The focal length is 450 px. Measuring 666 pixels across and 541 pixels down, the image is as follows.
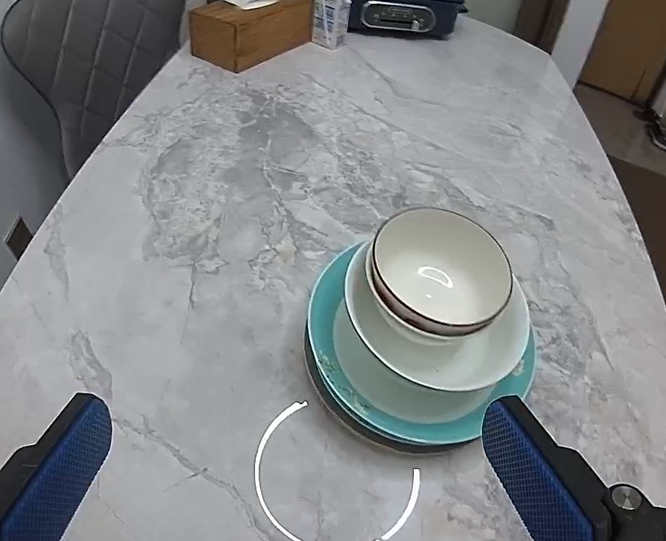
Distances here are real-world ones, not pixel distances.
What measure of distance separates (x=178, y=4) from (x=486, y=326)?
1066 millimetres

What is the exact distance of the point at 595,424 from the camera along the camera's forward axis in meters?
0.399

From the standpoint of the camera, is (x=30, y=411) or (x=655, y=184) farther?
(x=655, y=184)

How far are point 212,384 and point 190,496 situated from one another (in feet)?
0.340

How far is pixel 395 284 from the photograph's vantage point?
0.343 m

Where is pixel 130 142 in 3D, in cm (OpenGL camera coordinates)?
(-28.0, 17.9, -57.2)

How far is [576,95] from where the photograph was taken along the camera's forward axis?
2723mm

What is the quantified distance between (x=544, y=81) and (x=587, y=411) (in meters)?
0.759

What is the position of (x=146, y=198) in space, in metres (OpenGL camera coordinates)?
(-0.224, 0.088, -0.512)

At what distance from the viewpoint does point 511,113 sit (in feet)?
2.431

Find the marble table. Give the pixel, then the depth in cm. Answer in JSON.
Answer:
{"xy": [310, 153], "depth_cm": 59.0}

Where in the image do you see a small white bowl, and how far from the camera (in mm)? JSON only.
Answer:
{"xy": [442, 269], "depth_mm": 365}

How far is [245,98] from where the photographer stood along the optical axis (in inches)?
25.94

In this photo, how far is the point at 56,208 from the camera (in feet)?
1.602

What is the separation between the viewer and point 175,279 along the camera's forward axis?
44.8cm

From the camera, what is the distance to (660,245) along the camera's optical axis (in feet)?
6.152

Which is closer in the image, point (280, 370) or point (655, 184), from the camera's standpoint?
point (280, 370)

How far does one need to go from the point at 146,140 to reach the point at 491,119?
0.553 meters

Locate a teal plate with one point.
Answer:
[515, 380]

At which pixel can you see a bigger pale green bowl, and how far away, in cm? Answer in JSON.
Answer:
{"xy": [426, 350], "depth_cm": 33.9}

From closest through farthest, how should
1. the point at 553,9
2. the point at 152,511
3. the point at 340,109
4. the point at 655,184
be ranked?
the point at 152,511
the point at 340,109
the point at 553,9
the point at 655,184
